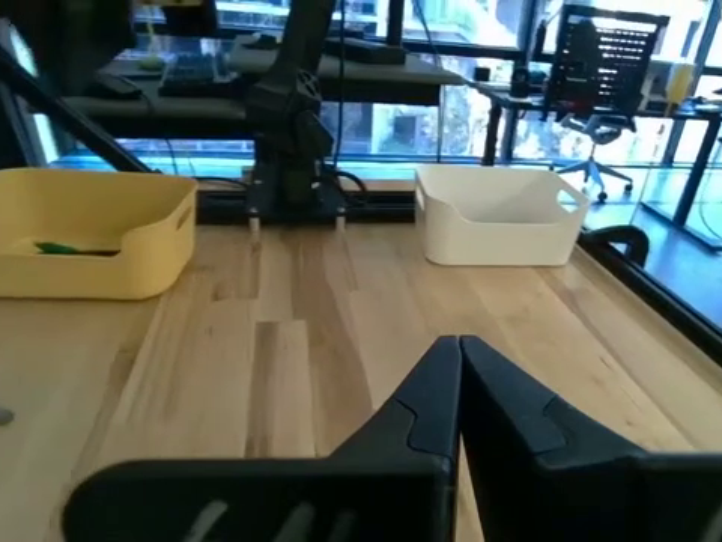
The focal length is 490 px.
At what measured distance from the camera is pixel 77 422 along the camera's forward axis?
0.342 metres

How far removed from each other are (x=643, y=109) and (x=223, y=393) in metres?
2.571

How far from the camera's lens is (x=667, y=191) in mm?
3366

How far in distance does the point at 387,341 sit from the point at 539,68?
2710mm

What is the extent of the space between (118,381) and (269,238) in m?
0.264

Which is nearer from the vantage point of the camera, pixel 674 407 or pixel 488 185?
pixel 674 407

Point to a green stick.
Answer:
(50,247)

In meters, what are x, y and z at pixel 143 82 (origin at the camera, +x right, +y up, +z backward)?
(-0.419, 0.368, -0.994)

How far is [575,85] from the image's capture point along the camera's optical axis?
2152 mm

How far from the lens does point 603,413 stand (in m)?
0.353

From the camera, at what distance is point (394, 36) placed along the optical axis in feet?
4.435

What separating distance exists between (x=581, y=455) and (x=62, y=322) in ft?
1.550

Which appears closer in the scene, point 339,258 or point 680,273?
point 339,258

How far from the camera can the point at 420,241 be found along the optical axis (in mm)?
605

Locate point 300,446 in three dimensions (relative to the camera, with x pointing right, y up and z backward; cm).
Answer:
(-3.9, -11.5, -32.6)

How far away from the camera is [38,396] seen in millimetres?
362

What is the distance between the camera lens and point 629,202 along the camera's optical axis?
329.5 centimetres

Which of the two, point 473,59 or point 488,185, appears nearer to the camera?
point 488,185
